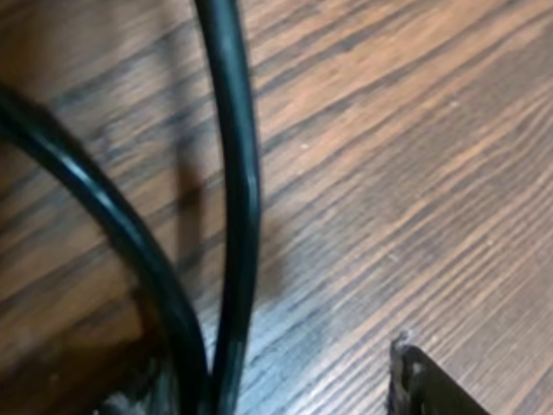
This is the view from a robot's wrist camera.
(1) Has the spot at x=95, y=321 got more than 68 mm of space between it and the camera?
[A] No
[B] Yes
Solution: B
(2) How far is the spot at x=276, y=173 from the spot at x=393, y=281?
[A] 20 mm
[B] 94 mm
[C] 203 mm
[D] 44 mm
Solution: D
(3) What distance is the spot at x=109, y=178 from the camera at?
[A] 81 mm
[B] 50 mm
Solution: A
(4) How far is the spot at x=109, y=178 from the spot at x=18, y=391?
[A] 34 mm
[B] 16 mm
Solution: A
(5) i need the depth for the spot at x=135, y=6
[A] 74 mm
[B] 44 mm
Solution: A
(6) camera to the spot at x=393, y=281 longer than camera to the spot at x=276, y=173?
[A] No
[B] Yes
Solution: B
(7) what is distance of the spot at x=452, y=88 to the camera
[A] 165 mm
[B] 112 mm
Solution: B
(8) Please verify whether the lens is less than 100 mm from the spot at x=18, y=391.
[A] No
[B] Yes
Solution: B
